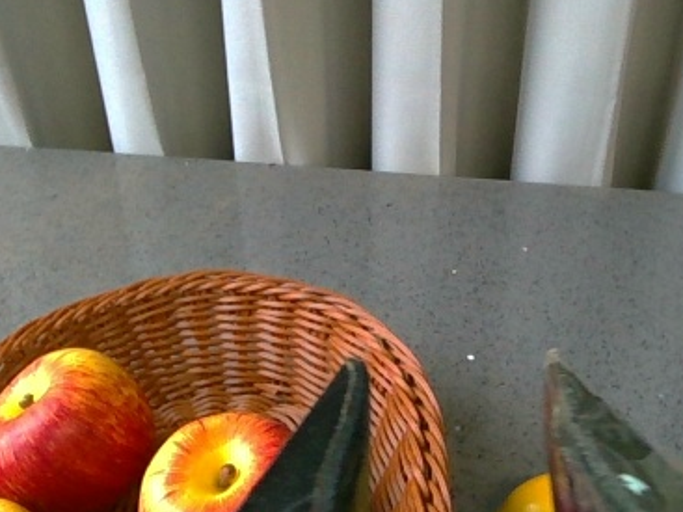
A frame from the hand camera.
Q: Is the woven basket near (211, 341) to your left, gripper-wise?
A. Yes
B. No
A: A
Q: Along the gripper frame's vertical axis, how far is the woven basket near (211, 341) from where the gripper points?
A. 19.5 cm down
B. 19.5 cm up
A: A
